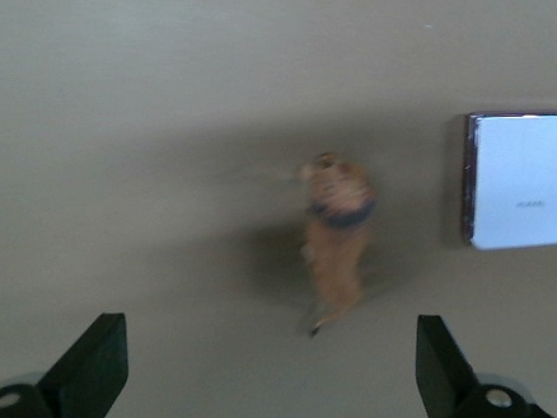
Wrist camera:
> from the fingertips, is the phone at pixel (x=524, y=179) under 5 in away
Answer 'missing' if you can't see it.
nope
